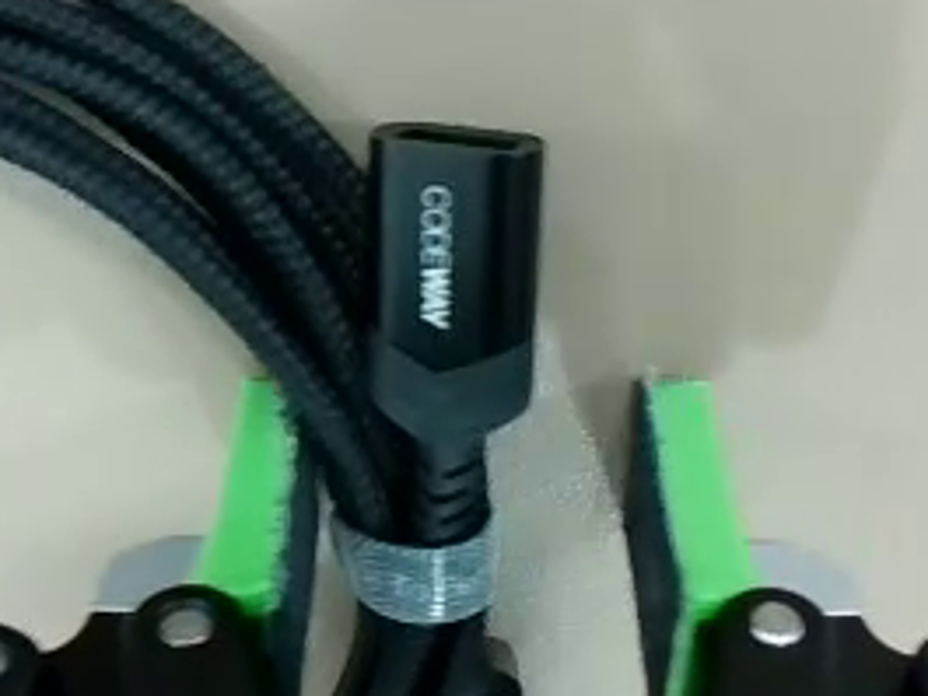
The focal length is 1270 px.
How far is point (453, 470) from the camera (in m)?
0.138
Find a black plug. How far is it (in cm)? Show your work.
Pixel: (456, 194)
Edges: (376, 334), (534, 334)
Span in pixels = 534 - 376 = 158 px
Actual span ≈ 1.6 cm
Depth = focal length * actual span / span in pixels = 1270 * 1.6 / 158 = 12.9 cm
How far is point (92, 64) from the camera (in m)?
0.131
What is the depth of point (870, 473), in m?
0.157
